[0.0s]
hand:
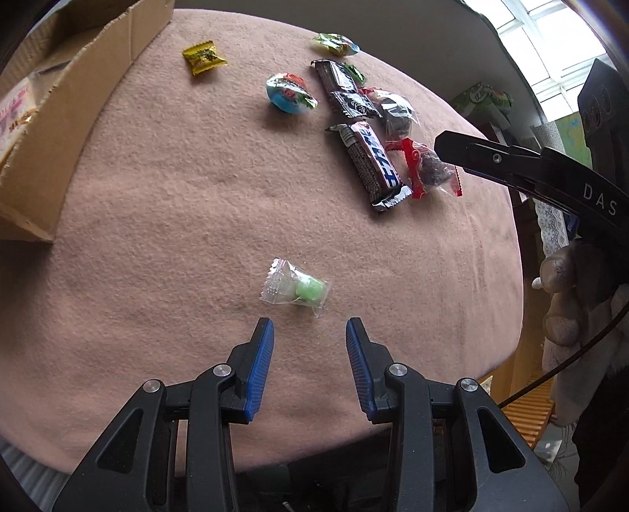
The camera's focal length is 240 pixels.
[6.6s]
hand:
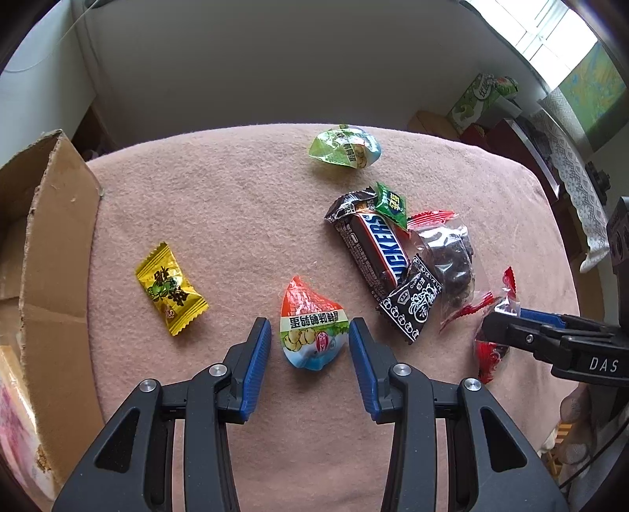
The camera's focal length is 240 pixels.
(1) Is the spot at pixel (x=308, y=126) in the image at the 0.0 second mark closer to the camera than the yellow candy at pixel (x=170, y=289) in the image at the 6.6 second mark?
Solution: no
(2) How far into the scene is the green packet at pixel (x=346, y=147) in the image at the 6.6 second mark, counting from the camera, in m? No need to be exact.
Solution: 0.15
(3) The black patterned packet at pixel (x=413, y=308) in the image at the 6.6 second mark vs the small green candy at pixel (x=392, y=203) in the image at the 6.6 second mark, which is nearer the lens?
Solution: black patterned packet
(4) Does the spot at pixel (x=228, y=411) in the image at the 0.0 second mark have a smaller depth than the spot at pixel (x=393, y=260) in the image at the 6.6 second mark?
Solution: yes
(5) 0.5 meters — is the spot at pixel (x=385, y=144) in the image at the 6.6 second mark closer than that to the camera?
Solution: yes
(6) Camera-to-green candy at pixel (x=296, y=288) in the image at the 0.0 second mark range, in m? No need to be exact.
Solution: 0.14
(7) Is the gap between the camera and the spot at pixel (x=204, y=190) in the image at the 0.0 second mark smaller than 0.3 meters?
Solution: yes
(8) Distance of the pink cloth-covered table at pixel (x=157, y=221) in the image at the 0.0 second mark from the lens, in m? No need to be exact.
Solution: 0.11
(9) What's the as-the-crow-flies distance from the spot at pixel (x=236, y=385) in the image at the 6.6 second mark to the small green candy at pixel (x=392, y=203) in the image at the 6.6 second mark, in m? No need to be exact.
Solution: 0.13
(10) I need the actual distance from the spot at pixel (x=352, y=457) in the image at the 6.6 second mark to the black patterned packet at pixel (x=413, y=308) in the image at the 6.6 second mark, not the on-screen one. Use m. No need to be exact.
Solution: 0.10
